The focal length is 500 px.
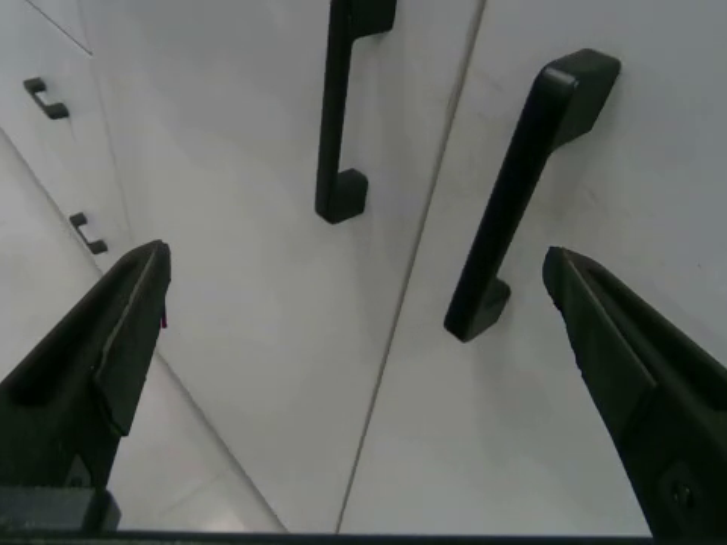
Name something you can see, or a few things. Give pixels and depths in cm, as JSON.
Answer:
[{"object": "black door handles", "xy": [523, 189], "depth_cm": 13.5}]

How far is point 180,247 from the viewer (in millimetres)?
448

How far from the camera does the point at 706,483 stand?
0.07m

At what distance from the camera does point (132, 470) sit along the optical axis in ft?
2.27

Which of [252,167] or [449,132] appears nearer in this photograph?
[449,132]

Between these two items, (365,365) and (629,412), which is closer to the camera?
(629,412)

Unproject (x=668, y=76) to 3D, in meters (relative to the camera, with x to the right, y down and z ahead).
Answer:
(0.074, -0.048, 0.127)

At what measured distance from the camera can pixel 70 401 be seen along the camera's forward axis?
73mm

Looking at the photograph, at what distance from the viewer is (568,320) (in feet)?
0.38

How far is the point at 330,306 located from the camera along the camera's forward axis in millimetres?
287

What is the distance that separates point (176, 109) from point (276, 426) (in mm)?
275

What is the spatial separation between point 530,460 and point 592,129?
0.453 feet

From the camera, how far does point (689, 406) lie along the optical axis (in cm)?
7.9

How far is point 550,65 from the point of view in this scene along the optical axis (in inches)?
4.81

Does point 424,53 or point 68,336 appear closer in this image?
point 68,336

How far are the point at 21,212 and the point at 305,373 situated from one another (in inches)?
40.79

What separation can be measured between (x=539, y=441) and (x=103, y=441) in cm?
17.2

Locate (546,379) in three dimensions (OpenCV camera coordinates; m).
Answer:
(0.067, 0.040, 0.190)
